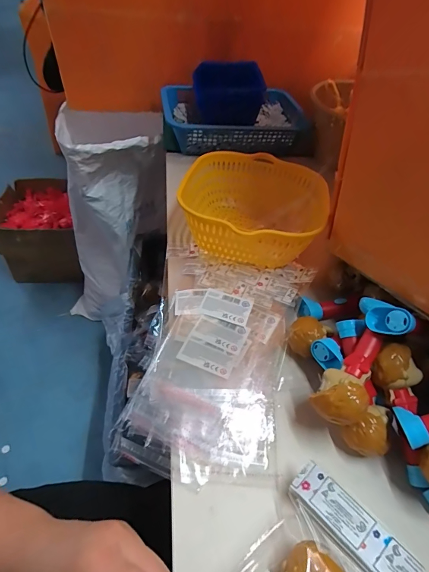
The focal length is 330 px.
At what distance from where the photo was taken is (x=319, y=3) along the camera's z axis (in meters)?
0.66

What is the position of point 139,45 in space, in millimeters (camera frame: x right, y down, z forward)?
(-183, -584, 811)

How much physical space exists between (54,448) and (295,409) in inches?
36.93

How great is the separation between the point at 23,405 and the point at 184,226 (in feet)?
3.00

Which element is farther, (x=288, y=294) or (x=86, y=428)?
(x=86, y=428)

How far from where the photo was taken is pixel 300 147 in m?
0.68

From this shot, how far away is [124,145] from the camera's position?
0.74 meters

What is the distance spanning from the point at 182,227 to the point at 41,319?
3.224 feet

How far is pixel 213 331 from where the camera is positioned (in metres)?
0.38

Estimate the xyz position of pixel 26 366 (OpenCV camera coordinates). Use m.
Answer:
(-0.639, 0.273, 1.134)

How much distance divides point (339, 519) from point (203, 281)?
279 millimetres

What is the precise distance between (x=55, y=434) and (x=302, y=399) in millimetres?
949

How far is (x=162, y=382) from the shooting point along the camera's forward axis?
34.1 centimetres

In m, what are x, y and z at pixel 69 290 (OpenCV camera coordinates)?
(-0.577, 0.016, 1.332)

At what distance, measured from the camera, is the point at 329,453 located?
31.9 cm

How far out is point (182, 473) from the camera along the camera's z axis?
11.57 inches

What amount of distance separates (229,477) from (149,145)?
0.70m

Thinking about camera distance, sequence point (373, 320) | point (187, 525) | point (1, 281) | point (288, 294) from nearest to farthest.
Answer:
point (187, 525)
point (373, 320)
point (288, 294)
point (1, 281)

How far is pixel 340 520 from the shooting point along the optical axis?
0.861 feet

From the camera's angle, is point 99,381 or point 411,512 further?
point 99,381

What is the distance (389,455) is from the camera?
1.028ft

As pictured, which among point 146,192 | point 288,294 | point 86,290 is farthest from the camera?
point 86,290

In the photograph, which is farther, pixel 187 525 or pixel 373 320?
pixel 373 320
